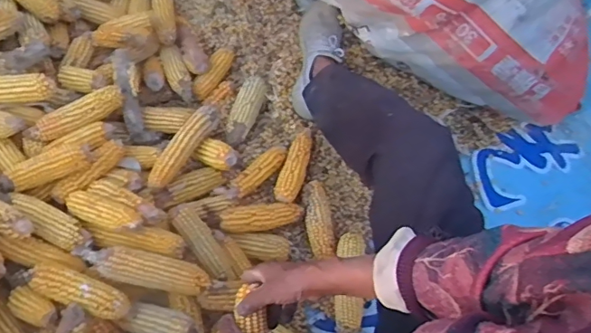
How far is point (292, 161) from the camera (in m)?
0.973
